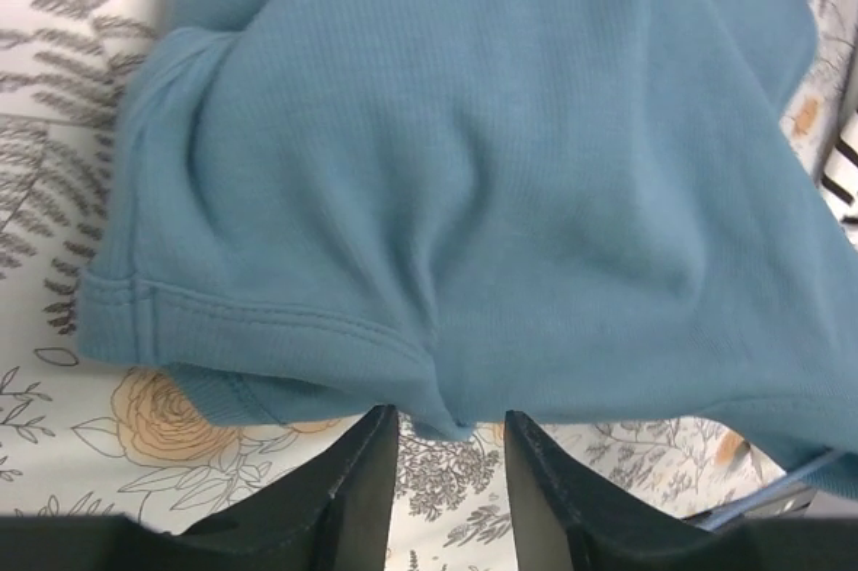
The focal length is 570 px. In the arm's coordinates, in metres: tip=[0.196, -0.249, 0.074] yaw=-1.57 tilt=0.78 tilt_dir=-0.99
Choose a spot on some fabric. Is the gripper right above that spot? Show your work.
Fabric: pixel (409, 239)
Going straight down, the gripper lands at: (418, 401)
Error right in the picture ≈ -0.003 m
Error up in the picture ≈ 0.048 m
Picture right, in the arm's axes = (cos(yaw), sin(yaw)) = (cos(-1.57), sin(-1.57)) = (0.001, -1.000)
Picture up, in the arm's axes = (-sin(yaw), cos(yaw)) = (1.000, 0.001)
Move = error right × picture right + error up × picture up = -0.003 × (0.001, -1.000) + 0.048 × (1.000, 0.001) = (0.048, 0.003) m
Goal = tip + move = (0.196, -0.249) + (0.048, 0.003) = (0.244, -0.246) m
Length of the move = √(0.048² + 0.003²) = 0.048 m
Lined up (within 0.02 m)? 0.048 ≥ 0.02, so no
